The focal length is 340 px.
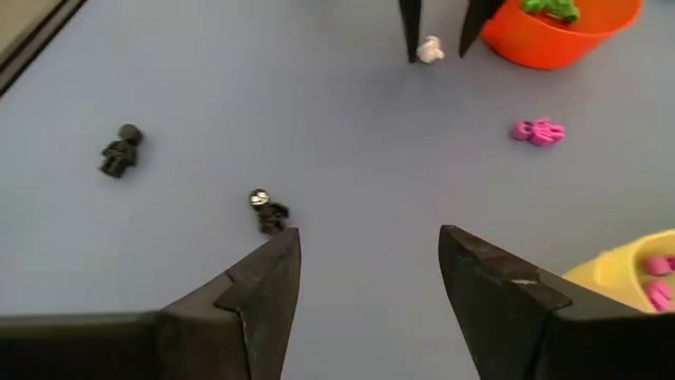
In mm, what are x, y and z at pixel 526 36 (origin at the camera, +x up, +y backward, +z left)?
(112, -249, -138)

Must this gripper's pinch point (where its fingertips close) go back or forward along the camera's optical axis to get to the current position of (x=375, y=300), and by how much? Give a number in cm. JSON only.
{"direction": "forward", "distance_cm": 8.8}

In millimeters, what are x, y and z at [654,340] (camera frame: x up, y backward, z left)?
(-18, -42, -39)

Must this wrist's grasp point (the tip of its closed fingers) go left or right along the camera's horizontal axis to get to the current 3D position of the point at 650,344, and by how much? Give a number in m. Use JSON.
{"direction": "right", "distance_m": 0.028}

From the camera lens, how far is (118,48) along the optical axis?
0.256 m

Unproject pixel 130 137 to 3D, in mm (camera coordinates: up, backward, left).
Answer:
(33, -216, 130)

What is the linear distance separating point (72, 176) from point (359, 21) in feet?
0.775

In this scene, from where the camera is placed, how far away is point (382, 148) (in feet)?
0.779

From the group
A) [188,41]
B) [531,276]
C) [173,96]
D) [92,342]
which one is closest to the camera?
[92,342]

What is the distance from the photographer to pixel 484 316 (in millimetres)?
80

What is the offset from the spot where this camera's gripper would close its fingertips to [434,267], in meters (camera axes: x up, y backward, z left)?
(-0.028, -0.098, -0.048)

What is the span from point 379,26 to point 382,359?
0.806 feet

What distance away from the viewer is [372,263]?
20.6cm

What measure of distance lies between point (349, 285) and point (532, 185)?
0.143 meters

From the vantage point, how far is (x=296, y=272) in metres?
0.098

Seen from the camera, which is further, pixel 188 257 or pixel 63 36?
pixel 63 36

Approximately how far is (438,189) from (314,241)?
0.290 ft

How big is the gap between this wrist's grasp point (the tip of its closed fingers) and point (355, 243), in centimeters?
10.1

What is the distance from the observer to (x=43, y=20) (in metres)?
0.261

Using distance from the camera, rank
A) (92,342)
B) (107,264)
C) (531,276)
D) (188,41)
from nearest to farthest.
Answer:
(92,342)
(531,276)
(107,264)
(188,41)

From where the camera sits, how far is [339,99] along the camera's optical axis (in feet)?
0.824

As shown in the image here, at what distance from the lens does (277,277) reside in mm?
79

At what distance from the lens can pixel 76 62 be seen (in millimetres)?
248

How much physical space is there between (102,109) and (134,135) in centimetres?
4.1

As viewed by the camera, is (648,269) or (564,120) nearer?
(648,269)

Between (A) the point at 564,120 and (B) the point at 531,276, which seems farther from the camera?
(A) the point at 564,120
